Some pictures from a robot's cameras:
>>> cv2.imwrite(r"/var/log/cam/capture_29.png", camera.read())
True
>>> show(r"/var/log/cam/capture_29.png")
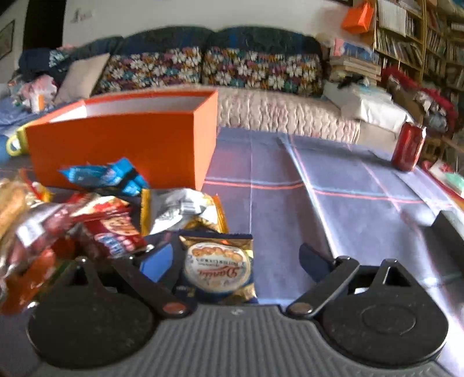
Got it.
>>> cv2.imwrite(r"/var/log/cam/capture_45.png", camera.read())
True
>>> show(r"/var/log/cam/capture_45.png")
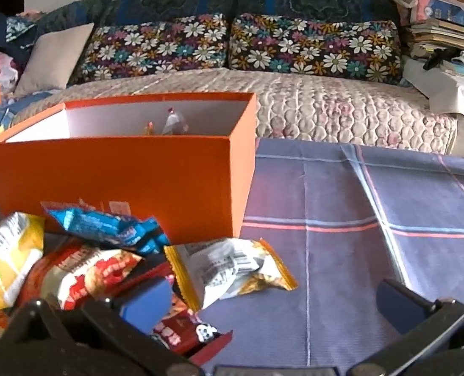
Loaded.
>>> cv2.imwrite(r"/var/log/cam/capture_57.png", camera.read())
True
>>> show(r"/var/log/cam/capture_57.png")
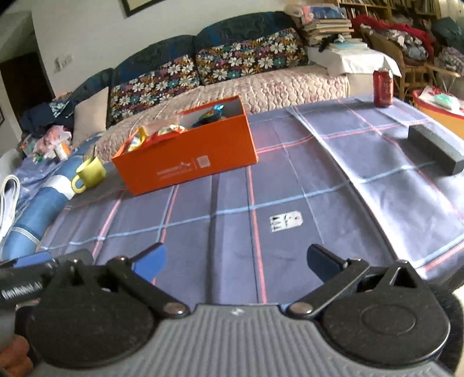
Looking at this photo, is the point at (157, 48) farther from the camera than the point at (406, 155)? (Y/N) Y.
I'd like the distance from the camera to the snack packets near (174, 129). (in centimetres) 37.9 cm.
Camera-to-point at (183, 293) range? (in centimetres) 23.9 cm.
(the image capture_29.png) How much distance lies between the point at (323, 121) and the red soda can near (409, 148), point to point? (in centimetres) 48.3 cm.
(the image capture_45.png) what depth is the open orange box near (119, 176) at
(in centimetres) 24.5 cm.
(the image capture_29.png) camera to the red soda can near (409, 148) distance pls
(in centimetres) 36.3 cm.
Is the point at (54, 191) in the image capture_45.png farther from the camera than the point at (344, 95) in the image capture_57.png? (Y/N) N.
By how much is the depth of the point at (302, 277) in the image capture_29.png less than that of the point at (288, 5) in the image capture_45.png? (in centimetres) 113.3 cm.
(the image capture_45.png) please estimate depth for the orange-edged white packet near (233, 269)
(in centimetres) 21.1 cm.
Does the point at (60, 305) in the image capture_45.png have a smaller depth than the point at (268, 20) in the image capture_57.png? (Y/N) Y.
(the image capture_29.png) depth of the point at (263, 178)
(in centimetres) 30.2 cm.
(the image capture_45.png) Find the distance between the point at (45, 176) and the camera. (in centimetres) 25.9 cm.
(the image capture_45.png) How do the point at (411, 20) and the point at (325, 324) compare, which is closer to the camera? The point at (325, 324).
